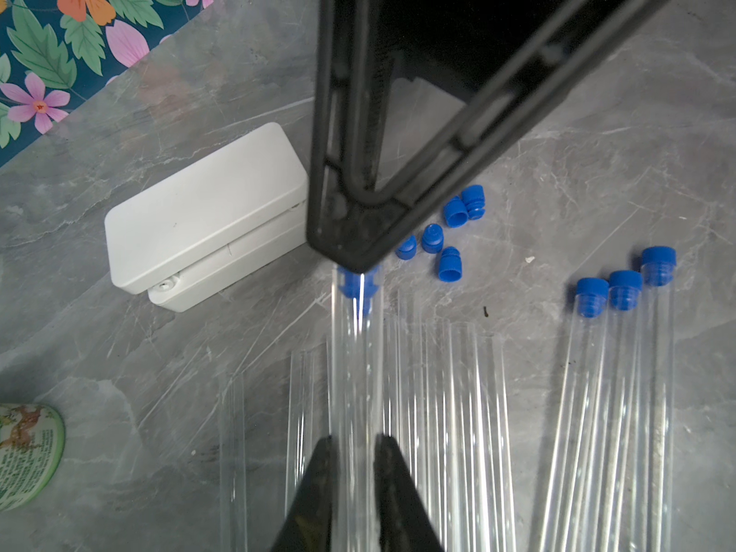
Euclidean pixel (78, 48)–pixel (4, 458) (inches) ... 16
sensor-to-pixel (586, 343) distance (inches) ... 7
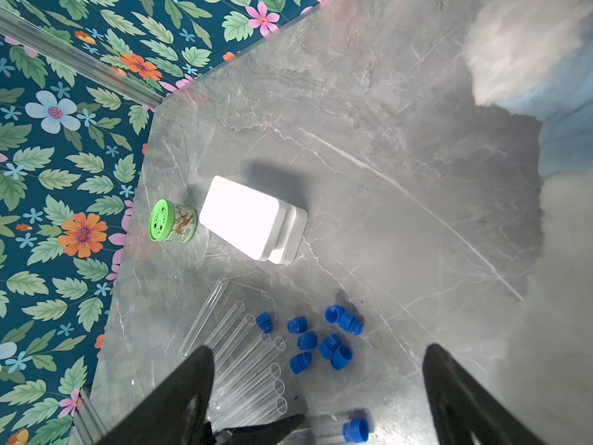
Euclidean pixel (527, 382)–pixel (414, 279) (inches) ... 4
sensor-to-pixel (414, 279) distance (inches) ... 8
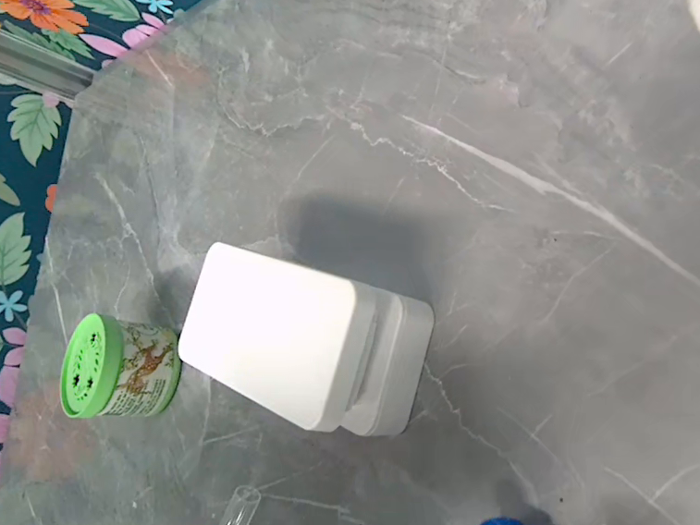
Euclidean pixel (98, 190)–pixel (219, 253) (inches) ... 15
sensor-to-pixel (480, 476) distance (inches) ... 11
